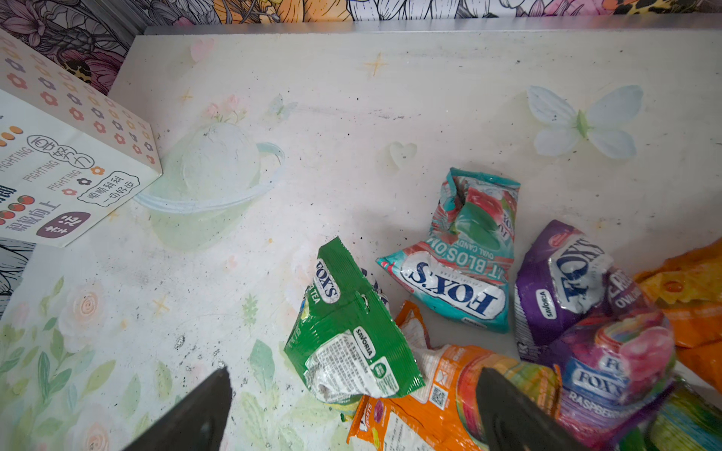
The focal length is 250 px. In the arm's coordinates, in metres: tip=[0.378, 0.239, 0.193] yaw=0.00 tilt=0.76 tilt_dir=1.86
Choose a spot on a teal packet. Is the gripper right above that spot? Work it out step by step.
Teal packet: pixel (452, 268)
Spot straight below the gripper: (386, 347)
Error right in the picture ≈ 0.053 m
Error up in the picture ≈ 0.054 m
Picture right, in the arm's axes = (cos(yaw), sin(yaw)) = (cos(0.00), sin(0.00)) = (1.000, 0.000)
Picture up, in the arm's axes = (-sin(yaw), cos(yaw)) = (0.000, 1.000)
Move = error right × picture right + error up × picture up = 0.053 × (1.000, 0.000) + 0.054 × (0.000, 1.000) = (0.053, 0.054) m
Target = tip + move = (0.378, 0.239) + (0.053, 0.054) = (0.431, 0.293) m
Distance to move = √(0.053² + 0.054²) = 0.076 m
Lined up (within 0.02 m)? 0.076 ≥ 0.02, so no
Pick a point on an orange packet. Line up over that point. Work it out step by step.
Orange packet: pixel (430, 420)
Spot straight below the gripper: (386, 347)
Error right in the picture ≈ 0.028 m
Error up in the picture ≈ -0.048 m
Picture right, in the arm's axes = (cos(yaw), sin(yaw)) = (cos(0.00), sin(0.00)) = (1.000, 0.000)
Picture up, in the arm's axes = (-sin(yaw), cos(yaw)) = (0.000, 1.000)
Move = error right × picture right + error up × picture up = 0.028 × (1.000, 0.000) + (-0.048) × (0.000, 1.000) = (0.028, -0.048) m
Target = tip + move = (0.378, 0.239) + (0.028, -0.048) = (0.406, 0.191) m
Distance to move = √(0.028² + (-0.048)²) = 0.056 m
Lined up before the move (within 0.02 m)? 0.056 ≥ 0.02, so no
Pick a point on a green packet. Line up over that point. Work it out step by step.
Green packet: pixel (347, 350)
Spot straight below the gripper: (386, 347)
Error right in the picture ≈ -0.027 m
Error up in the picture ≈ -0.001 m
Picture right, in the arm's axes = (cos(yaw), sin(yaw)) = (cos(0.00), sin(0.00)) = (1.000, 0.000)
Picture up, in the arm's axes = (-sin(yaw), cos(yaw)) = (0.000, 1.000)
Move = error right × picture right + error up × picture up = -0.027 × (1.000, 0.000) + (-0.001) × (0.000, 1.000) = (-0.027, -0.001) m
Target = tip + move = (0.378, 0.239) + (-0.027, -0.001) = (0.351, 0.238) m
Distance to move = √((-0.027)² + (-0.001)²) = 0.027 m
Lined up before the move (within 0.02 m)? 0.027 ≥ 0.02, so no
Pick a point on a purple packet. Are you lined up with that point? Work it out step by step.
Purple packet: pixel (565, 267)
Spot straight below the gripper: (386, 347)
Error right in the picture ≈ 0.136 m
Error up in the picture ≈ 0.053 m
Picture right, in the arm's axes = (cos(yaw), sin(yaw)) = (cos(0.00), sin(0.00)) = (1.000, 0.000)
Picture up, in the arm's axes = (-sin(yaw), cos(yaw)) = (0.000, 1.000)
Move = error right × picture right + error up × picture up = 0.136 × (1.000, 0.000) + 0.053 × (0.000, 1.000) = (0.136, 0.053) m
Target = tip + move = (0.378, 0.239) + (0.136, 0.053) = (0.514, 0.292) m
Distance to move = √(0.136² + 0.053²) = 0.146 m
Lined up (within 0.02 m)? 0.146 ≥ 0.02, so no
